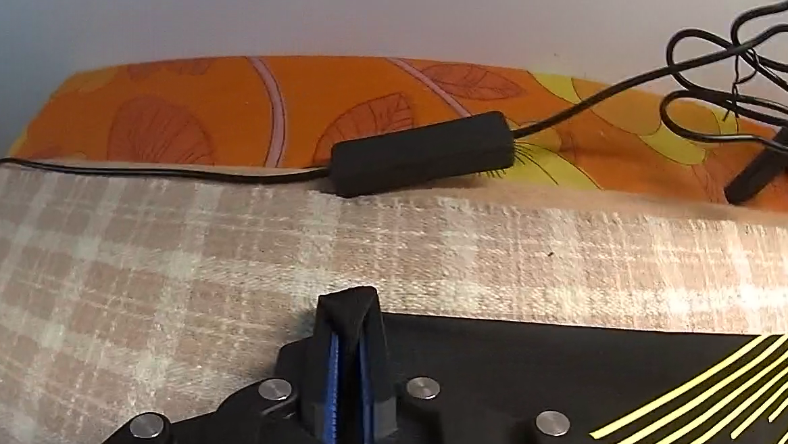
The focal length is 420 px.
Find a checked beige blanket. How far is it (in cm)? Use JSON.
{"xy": [86, 258], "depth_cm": 16.4}
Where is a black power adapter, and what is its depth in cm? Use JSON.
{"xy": [421, 152], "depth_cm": 17.8}
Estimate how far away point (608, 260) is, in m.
0.147
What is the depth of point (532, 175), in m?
0.179
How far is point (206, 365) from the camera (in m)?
0.134
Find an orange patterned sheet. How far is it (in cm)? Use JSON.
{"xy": [222, 115], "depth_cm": 22.4}
